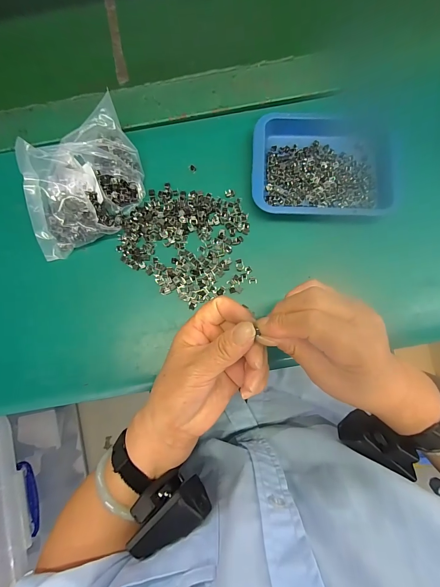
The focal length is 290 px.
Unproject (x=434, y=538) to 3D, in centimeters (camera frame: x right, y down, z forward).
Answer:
(13.6, 15.5, 18.4)

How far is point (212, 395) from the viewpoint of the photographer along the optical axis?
0.243 metres

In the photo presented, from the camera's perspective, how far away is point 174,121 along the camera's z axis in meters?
0.348

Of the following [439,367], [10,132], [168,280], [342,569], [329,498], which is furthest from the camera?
[439,367]

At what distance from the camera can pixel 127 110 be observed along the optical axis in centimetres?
34.7

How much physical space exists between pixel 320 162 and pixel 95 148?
9.56 inches

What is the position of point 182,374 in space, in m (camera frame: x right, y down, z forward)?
(-0.028, 0.061, 0.218)

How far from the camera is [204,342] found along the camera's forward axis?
0.234 m

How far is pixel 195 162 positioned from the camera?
0.343 metres

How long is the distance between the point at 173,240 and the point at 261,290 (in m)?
0.113

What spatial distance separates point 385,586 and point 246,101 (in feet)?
1.447

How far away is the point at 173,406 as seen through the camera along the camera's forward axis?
0.721 ft

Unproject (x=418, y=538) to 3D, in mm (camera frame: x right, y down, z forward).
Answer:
(128, 158, 186)

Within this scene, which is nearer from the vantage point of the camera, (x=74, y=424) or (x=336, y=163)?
(x=336, y=163)

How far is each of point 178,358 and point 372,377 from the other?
13.6 centimetres

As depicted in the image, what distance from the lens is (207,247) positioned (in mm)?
322

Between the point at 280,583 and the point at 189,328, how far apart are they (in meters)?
0.166

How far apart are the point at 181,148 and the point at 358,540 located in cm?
39.5

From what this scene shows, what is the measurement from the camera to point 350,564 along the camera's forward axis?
0.588 feet

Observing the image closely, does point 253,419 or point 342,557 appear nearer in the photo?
point 342,557

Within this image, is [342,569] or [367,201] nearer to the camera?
[342,569]

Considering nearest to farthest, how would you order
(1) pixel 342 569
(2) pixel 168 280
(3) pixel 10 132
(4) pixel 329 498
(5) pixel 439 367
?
(1) pixel 342 569
(4) pixel 329 498
(2) pixel 168 280
(3) pixel 10 132
(5) pixel 439 367

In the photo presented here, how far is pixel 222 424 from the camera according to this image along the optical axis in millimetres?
377
